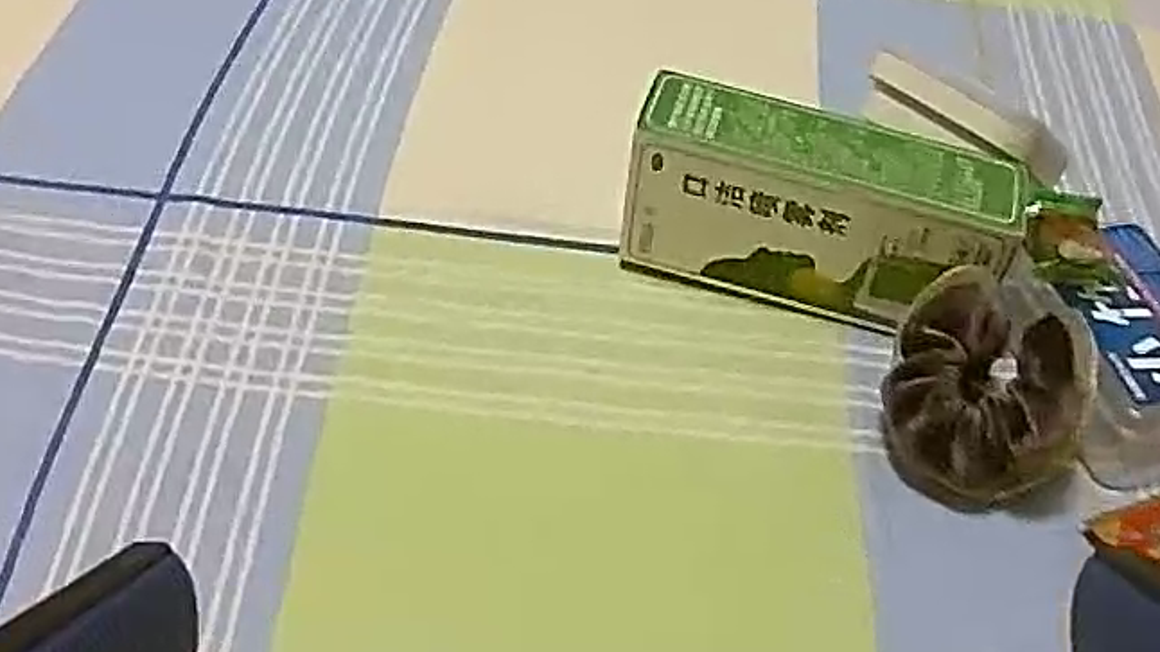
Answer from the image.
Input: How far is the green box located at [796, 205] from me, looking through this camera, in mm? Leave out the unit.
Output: 382
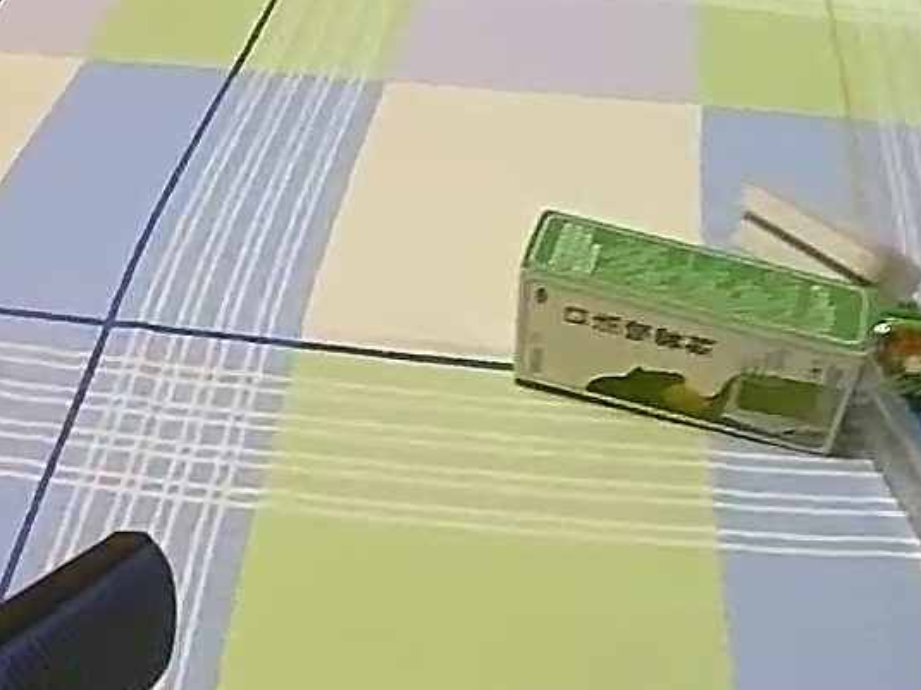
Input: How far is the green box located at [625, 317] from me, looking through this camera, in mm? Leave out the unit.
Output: 412
